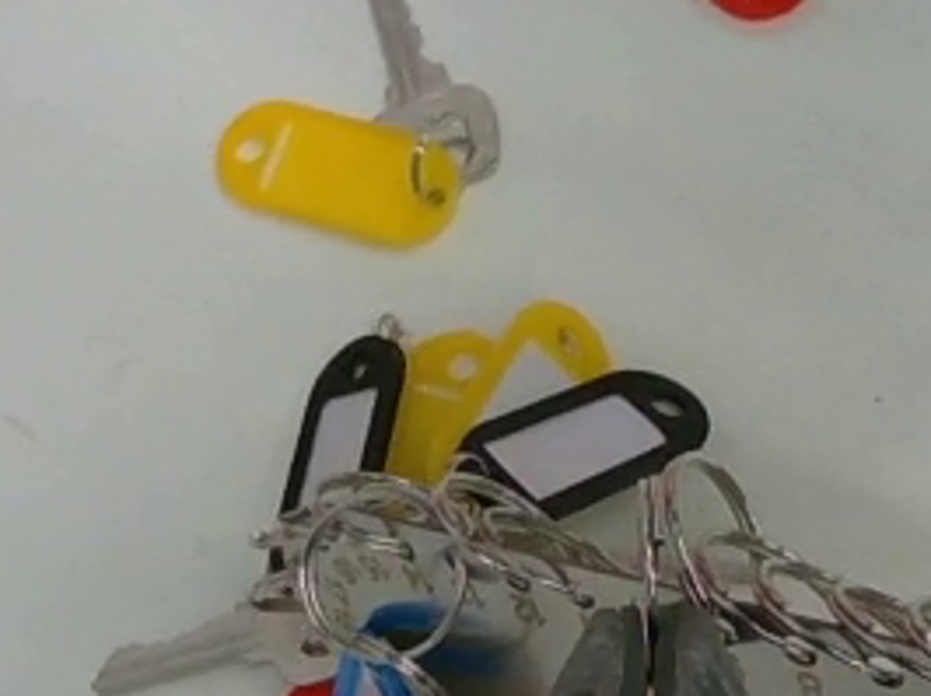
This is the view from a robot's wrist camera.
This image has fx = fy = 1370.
Check whether the yellow-tagged key at (358, 180) measures more than 4 cm from side to side. -> No.
Guess how far the yellow tag at (467, 375) is from the lens. Measure in centimeters. -> 24.3 cm.
